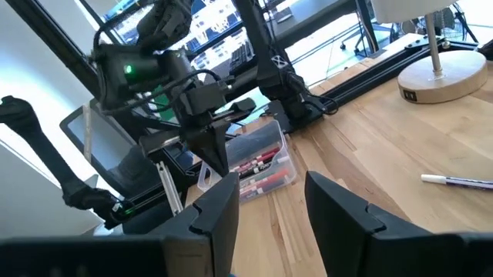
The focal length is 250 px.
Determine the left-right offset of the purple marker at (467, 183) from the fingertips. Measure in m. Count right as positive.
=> +0.269
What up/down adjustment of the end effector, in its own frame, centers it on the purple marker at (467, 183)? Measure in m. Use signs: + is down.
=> +0.110
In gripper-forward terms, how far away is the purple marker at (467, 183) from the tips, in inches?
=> 7.2
